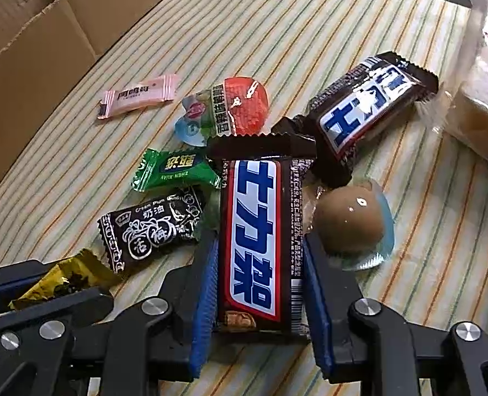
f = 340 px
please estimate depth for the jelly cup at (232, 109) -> 5.9 inches
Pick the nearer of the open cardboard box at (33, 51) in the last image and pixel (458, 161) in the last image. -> pixel (458, 161) in the last image
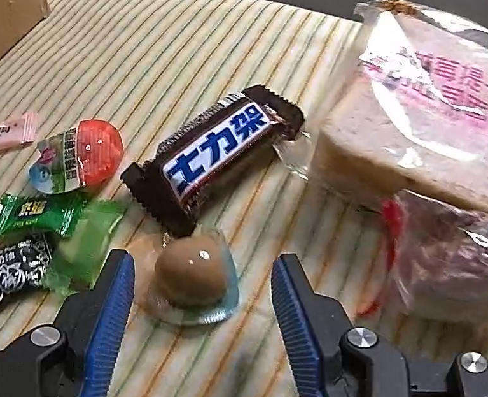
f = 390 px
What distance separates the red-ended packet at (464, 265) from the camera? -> 4.2 inches
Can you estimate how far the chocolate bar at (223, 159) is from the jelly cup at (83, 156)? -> 2.5 inches
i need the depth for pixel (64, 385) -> 2.6 inches
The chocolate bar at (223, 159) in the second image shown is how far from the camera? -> 6.0 inches
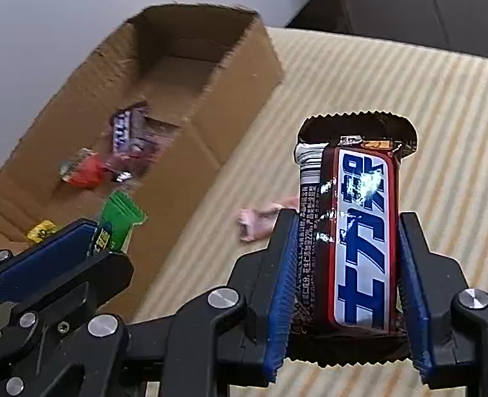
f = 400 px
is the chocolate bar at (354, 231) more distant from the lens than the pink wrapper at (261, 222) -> nope
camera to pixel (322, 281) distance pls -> 4.1 inches
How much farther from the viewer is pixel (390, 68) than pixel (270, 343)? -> 7.7 inches
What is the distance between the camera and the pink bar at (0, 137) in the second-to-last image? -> 7.2 inches
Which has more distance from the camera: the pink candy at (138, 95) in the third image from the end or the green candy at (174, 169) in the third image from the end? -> the pink candy
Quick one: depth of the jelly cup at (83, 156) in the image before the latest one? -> 6.3 inches
